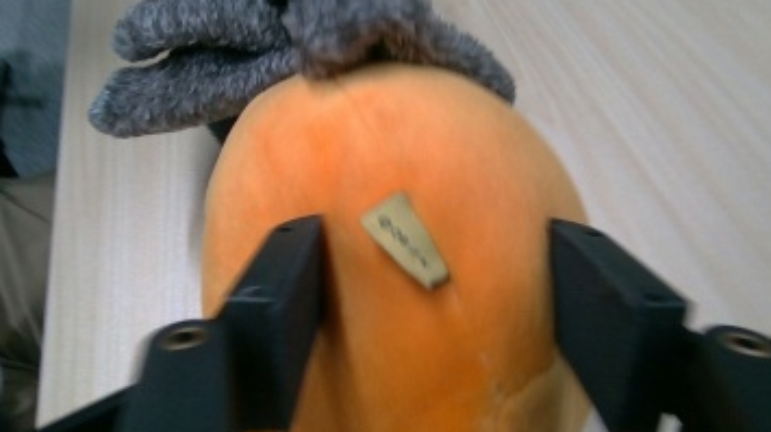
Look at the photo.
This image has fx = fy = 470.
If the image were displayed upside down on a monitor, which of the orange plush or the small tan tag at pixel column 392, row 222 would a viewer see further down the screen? The small tan tag
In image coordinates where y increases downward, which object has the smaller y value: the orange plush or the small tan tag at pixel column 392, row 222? The small tan tag
